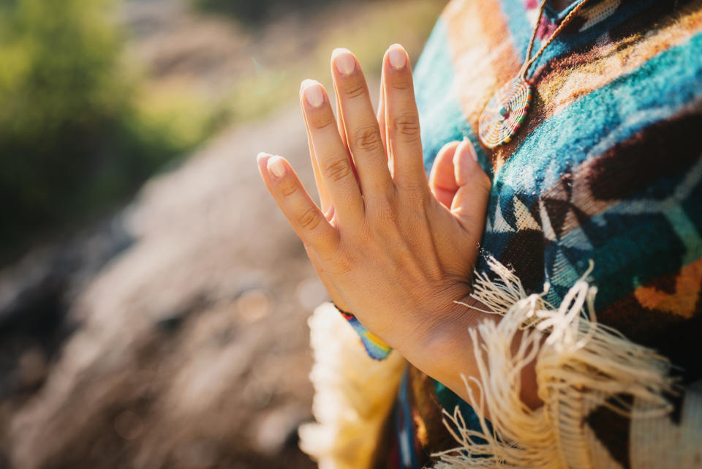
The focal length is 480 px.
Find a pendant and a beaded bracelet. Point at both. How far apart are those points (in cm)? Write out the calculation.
Pendant: pixel (504, 113), depth ≈ 25.2 cm
Beaded bracelet: pixel (367, 337), depth ≈ 31.0 cm
Difference across the image ≈ 14.8 cm
Depth difference = 31.0 - 25.2 = 5.8 cm
Straight-line distance = √(difference across the image² + depth difference²) = √(14.8² + 5.8²) = 15.9 cm
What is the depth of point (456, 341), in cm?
23.8
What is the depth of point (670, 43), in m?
0.191
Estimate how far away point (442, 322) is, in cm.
24.6
